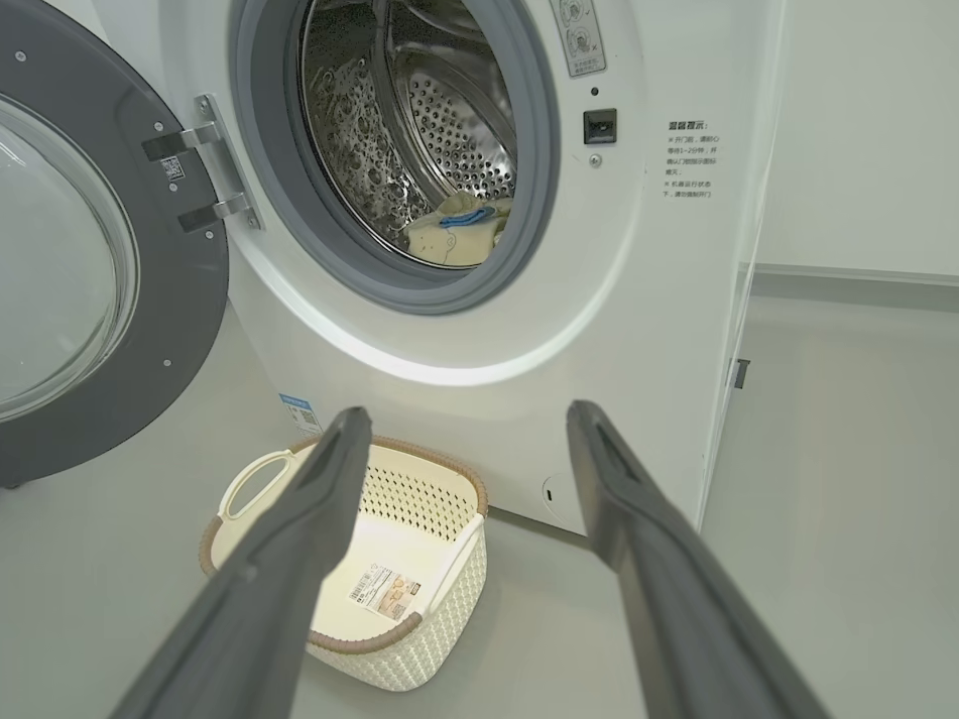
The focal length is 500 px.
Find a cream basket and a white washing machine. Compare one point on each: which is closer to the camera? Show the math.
Cream basket: pixel (420, 520), depth ≈ 62.5 cm
White washing machine: pixel (469, 162), depth ≈ 71.1 cm
Depths: 62.5 < 71.1
Closer to the camera: cream basket
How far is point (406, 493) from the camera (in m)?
0.623
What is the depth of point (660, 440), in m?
0.440
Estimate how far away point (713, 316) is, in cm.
35.1
